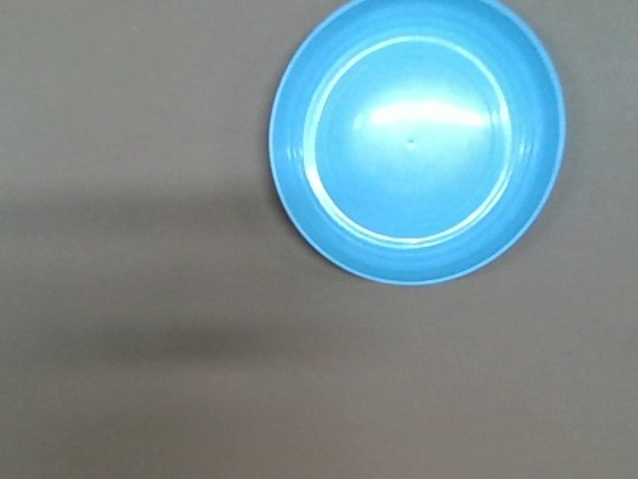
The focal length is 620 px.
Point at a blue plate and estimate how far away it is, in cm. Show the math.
Position in the image: (417, 136)
Edge pixels: (269, 133), (564, 133)
Apparent size = 564 - 269 = 295 px
Actual size ≈ 19.3 cm
Depth = focal length × actual size / apparent size = 620 × 19.3 / 295 = 40.6 cm
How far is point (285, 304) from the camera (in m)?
0.471
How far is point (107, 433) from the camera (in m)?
0.511
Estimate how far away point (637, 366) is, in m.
0.461
